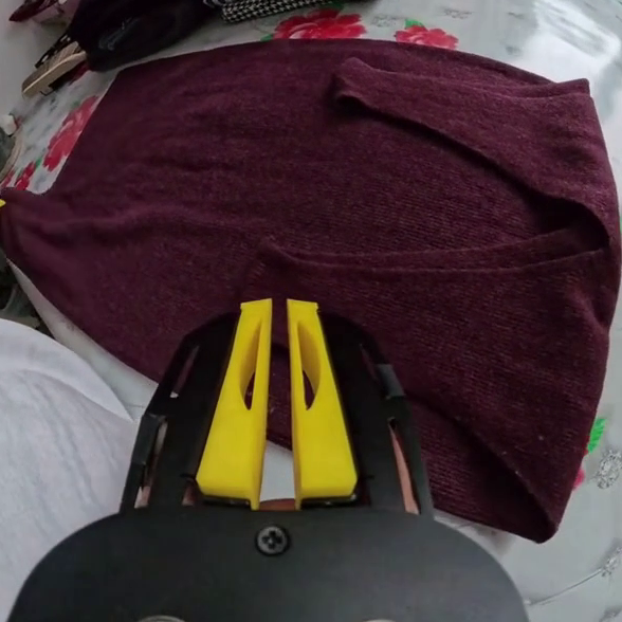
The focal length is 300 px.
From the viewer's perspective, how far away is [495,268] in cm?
20.4

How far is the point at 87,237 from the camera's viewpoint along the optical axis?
331 millimetres

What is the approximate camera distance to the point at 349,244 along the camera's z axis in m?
0.246

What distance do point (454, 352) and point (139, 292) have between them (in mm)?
305

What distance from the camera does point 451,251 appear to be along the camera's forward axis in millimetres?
220

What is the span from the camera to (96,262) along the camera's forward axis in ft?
1.034

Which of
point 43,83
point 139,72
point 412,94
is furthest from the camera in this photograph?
point 43,83

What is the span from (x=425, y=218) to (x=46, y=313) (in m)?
0.516

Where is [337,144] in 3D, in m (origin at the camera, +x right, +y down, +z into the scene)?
(0.031, -0.163, 0.268)

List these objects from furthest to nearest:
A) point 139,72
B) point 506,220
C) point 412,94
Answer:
point 139,72 > point 412,94 > point 506,220

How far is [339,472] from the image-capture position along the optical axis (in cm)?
6.3

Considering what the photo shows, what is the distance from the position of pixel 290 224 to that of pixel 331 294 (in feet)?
0.261

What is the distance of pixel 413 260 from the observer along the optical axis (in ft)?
0.740

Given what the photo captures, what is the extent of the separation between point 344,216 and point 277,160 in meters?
0.099

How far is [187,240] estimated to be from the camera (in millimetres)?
285

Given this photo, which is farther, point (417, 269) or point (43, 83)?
point (43, 83)

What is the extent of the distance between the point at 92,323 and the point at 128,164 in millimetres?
238

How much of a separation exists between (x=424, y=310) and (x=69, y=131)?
790 millimetres

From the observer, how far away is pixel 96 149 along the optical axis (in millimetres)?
388

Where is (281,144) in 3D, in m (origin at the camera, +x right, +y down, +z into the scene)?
(-0.026, -0.175, 0.284)

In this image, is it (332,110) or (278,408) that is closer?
(278,408)

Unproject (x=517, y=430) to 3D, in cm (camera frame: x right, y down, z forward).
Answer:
(15.1, 8.3, 17.8)

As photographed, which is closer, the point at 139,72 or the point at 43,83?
the point at 139,72
